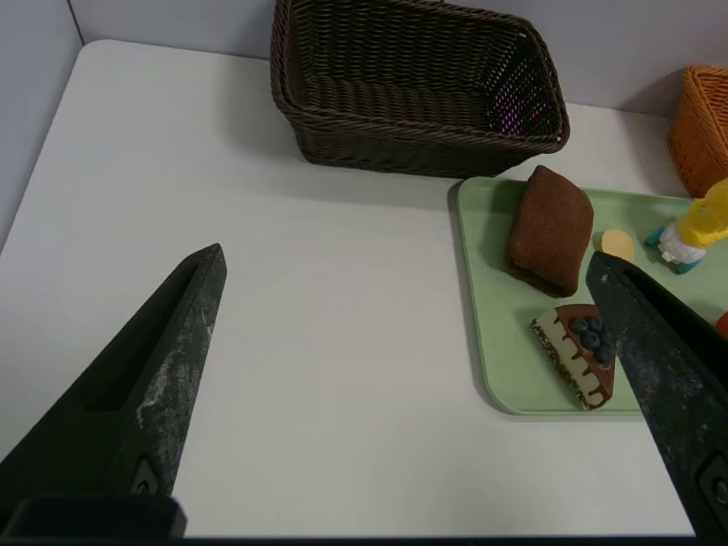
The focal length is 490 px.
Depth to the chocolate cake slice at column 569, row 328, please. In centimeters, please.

42.9 cm

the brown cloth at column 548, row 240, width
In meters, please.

0.079 m

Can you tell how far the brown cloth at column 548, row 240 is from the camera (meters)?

0.464 m

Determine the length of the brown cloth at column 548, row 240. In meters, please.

0.118 m

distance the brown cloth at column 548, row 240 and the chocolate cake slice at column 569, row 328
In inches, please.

3.5 in

